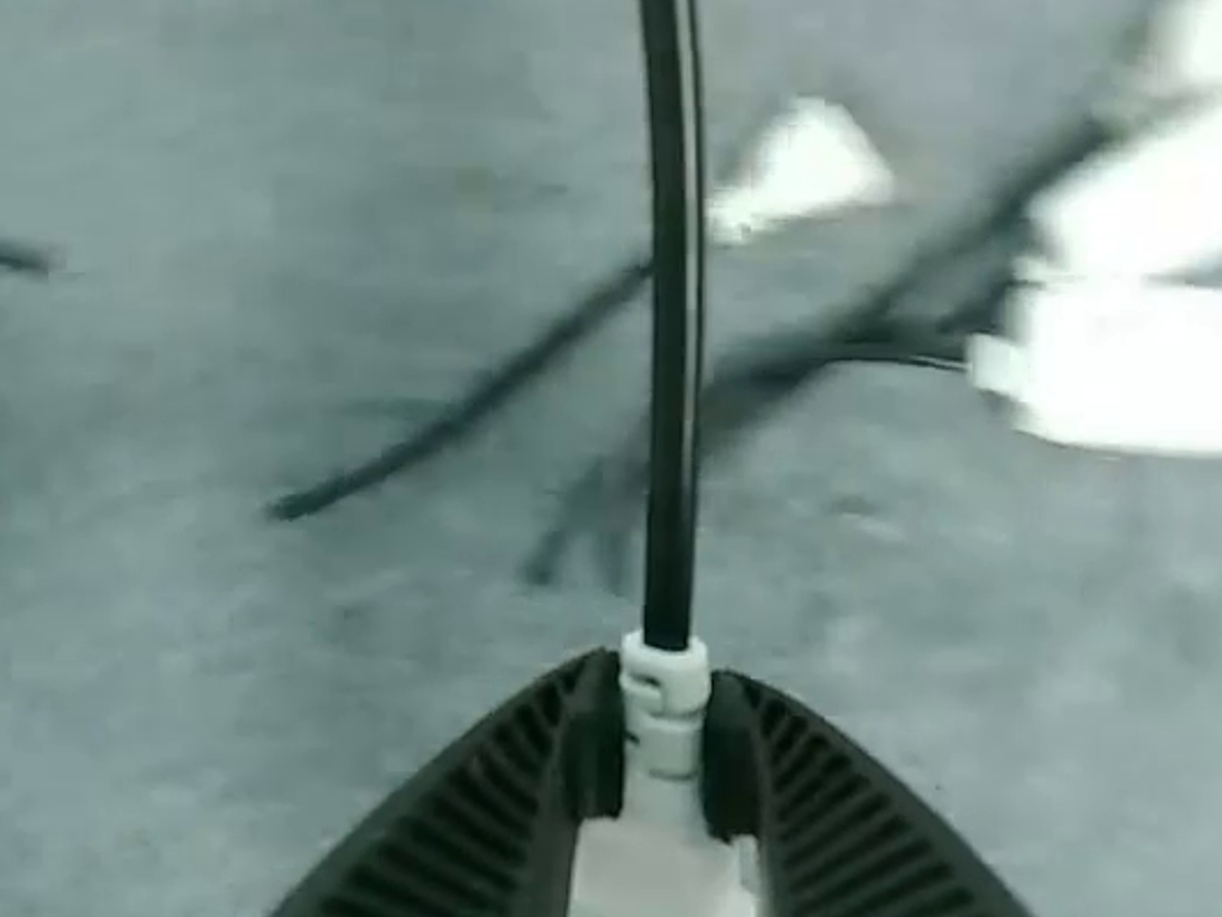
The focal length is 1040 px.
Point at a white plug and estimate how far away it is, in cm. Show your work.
Location: (1107, 366)
Opposite edges: (1131, 452), (1142, 284)
Size in pixels = √((1142 - 1131)² + (452 - 284)²) = 168 px
Real size ≈ 3.5 cm
Distance from the camera = focal length × real size / size in pixels = 1040 × 3.5 / 168 = 21.7 cm
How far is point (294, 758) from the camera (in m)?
0.259
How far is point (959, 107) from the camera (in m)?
0.243
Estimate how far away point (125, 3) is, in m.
0.288
